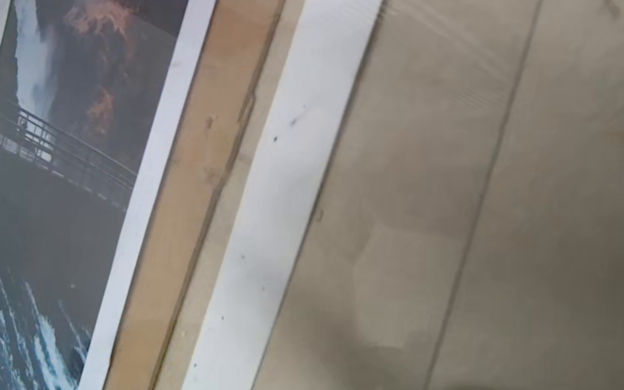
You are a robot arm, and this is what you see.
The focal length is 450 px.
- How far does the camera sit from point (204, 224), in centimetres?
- about 15 centimetres
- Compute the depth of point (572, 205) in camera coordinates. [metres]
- about 0.10 metres
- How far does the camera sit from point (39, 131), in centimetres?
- about 22 centimetres
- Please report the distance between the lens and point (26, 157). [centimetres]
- about 23 centimetres
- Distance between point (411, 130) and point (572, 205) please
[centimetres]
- about 3 centimetres
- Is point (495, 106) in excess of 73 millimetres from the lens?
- yes
